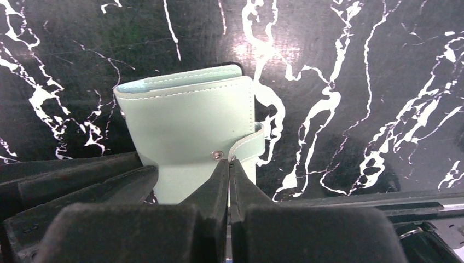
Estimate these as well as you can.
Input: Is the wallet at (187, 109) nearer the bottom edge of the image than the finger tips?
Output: no
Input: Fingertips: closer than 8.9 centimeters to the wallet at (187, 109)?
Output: yes
